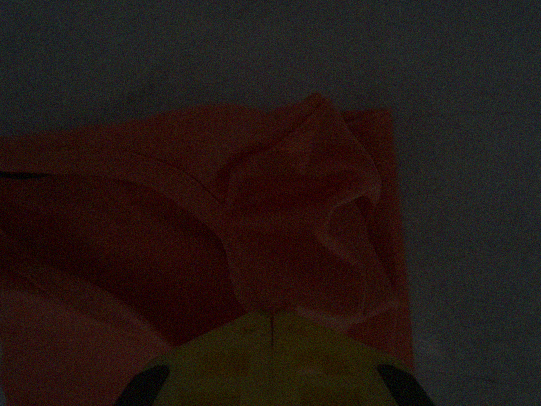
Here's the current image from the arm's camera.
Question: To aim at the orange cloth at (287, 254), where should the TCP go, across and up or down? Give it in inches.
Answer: right by 0.2, up by 0.4

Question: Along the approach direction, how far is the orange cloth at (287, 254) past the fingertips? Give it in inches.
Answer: 0.9

